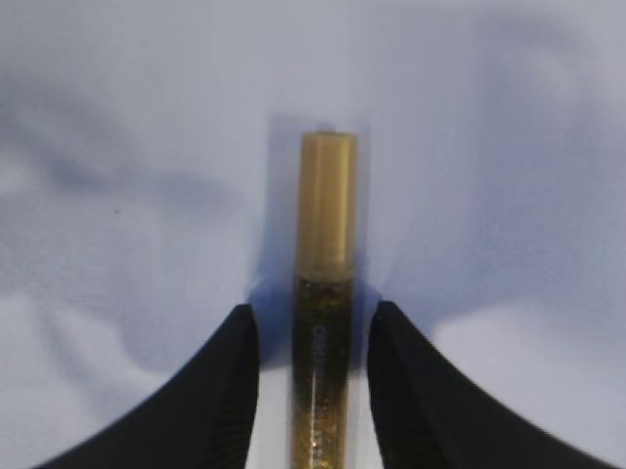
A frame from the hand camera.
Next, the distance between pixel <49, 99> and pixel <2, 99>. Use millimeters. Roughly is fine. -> roughly 11 mm
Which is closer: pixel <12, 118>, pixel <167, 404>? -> Pixel <167, 404>, it seems.
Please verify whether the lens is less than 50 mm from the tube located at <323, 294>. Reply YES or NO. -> NO
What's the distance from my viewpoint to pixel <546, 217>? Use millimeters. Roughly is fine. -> Approximately 114 mm.
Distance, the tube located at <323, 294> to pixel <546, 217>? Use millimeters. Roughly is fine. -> They're about 56 mm apart.
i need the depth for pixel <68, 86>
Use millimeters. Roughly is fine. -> 112 mm.
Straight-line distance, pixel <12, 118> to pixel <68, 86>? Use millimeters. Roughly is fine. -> That's roughly 17 mm.
